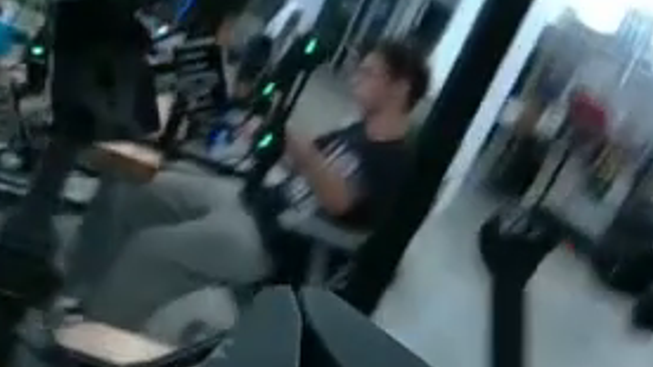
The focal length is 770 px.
> How much distance lies between the spot at pixel (x=488, y=86) and the spot at pixel (x=613, y=121), point to point? Measure in metres.
4.26
> the spot at pixel (x=488, y=86) further from lens than the spot at pixel (x=609, y=53)
No
> Check whether the distance from the camera to the spot at pixel (x=561, y=316) is below 6 m.
Yes
> Check whether the spot at pixel (x=602, y=29) lies at a greater depth than the spot at pixel (x=453, y=332).
Yes
> The spot at pixel (x=602, y=29) is how far from the spot at pixel (x=647, y=72)? Measure in metres.
0.36
> Work out how far the spot at pixel (x=613, y=121) is from the camera's viewpoint. Measure in metres.
4.79
